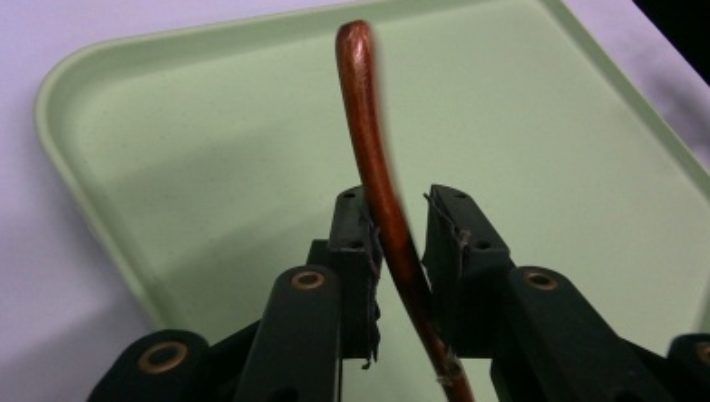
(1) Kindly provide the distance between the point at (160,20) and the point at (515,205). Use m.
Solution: Approx. 0.19 m.
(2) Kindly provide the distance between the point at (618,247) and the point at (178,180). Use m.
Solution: Approx. 0.25 m.
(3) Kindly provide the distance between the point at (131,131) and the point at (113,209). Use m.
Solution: Approx. 0.03 m.
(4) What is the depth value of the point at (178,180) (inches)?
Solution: Approx. 5 in.
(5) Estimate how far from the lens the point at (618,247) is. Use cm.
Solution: Approx. 23 cm.
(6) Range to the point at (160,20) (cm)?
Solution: Approx. 17 cm.
